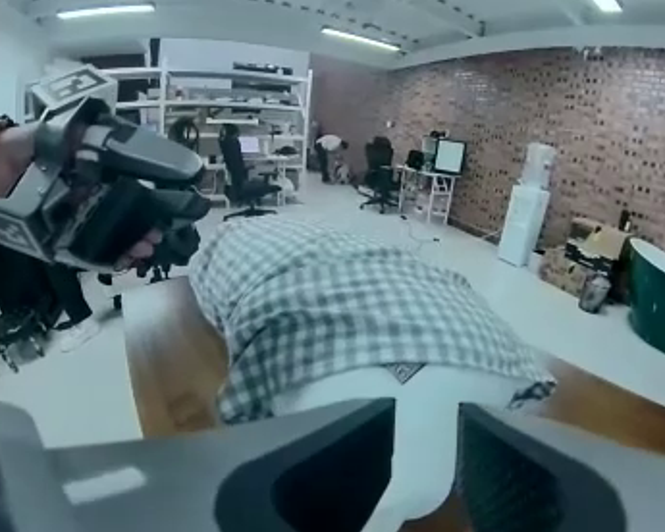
How far apart, point to point, are the point at (450, 166) and the point at (490, 157)? (in m)

Approximately 0.53 metres

Of the two, the point at (450, 166) and the point at (519, 309), which is closest to the camera?

The point at (519, 309)

Next: the point at (546, 230) or the point at (440, 199), which is closer to the camera?

The point at (546, 230)

Which is closer to the camera if you compare the point at (550, 332) and the point at (513, 307)?

The point at (550, 332)

